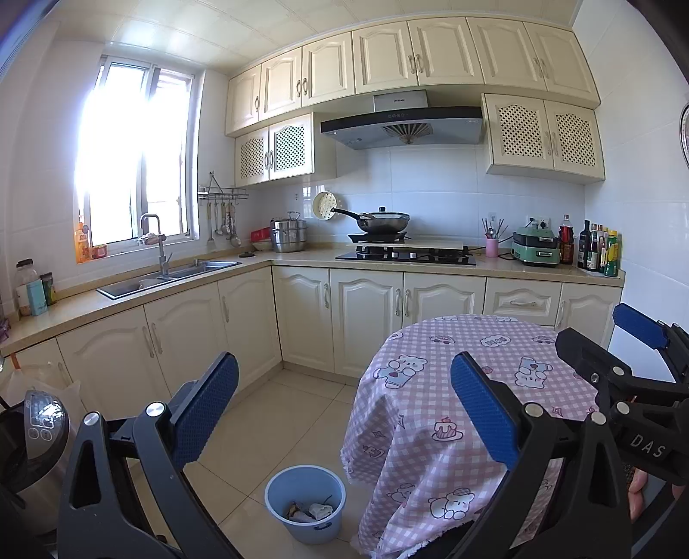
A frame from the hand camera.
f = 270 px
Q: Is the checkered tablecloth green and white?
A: No, the checkered tablecloth is pinkish-purple and white.
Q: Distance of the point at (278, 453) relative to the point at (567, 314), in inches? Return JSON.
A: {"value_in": 61.1}
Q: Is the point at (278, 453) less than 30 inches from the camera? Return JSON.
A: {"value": false}
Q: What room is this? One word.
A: Kitchen
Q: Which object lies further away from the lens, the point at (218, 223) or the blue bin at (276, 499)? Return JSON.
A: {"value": "point at (218, 223)"}
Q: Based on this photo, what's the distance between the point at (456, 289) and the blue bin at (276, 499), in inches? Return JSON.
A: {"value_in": 45.6}
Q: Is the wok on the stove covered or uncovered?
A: The wok is covered with a lid.
